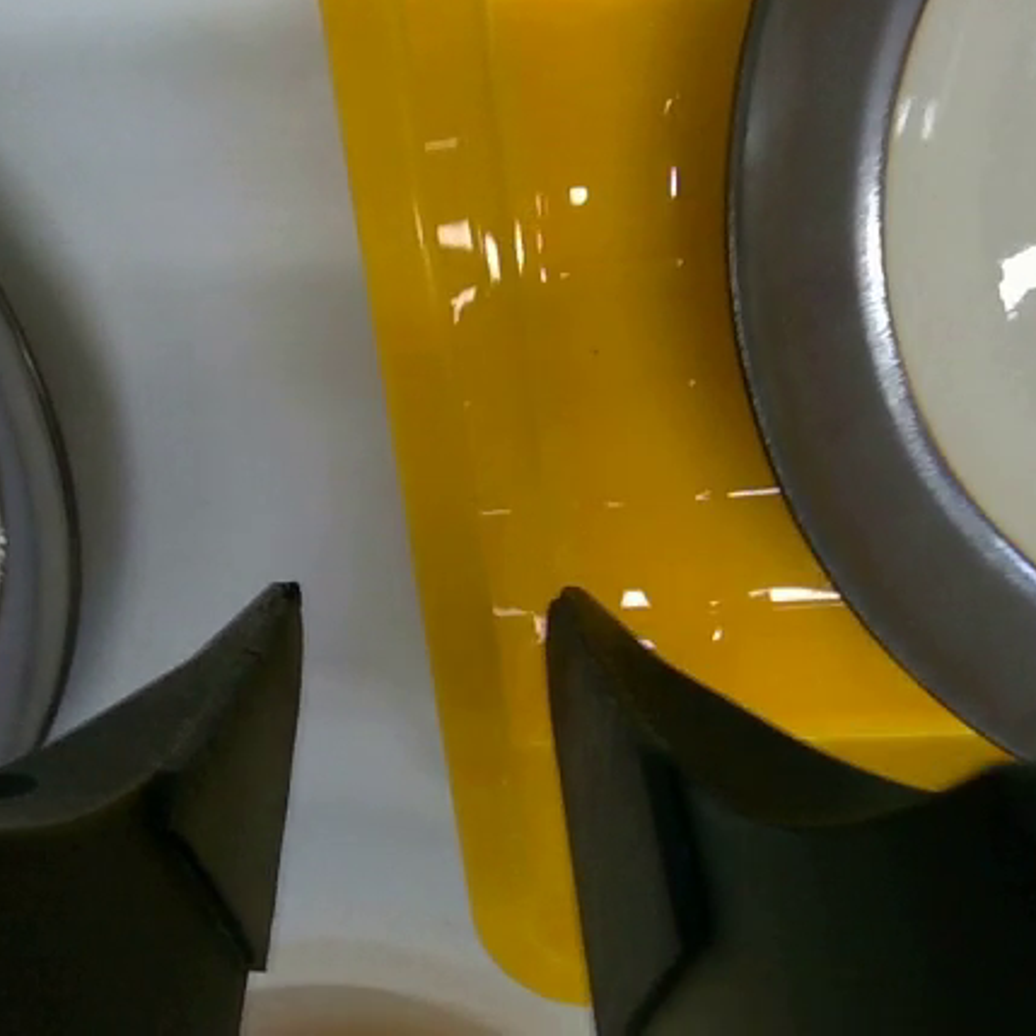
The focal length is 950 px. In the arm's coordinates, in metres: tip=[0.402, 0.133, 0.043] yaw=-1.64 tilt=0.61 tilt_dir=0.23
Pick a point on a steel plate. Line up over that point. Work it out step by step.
Steel plate: pixel (1005, 288)
Going straight down, the gripper lands at: (430, 596)
Offset right in the picture ≈ 0.092 m
Offset up in the picture ≈ 0.046 m
Picture right, in the arm's axes = (cos(yaw), sin(yaw)) = (cos(-1.64), sin(-1.64)) = (-0.069, -0.998)
Picture up, in the arm's axes = (-sin(yaw), cos(yaw)) = (0.998, -0.069)
Move = offset right × picture right + offset up × picture up = 0.092 × (-0.069, -0.998) + 0.046 × (0.998, -0.069) = (0.040, -0.095) m
New position = tip + move = (0.402, 0.133) + (0.040, -0.095) = (0.442, 0.038) m
Distance to move = √(0.040² + (-0.095)²) = 0.103 m
Lined up already (within 0.02 m)? 0.103 ≥ 0.02, so no
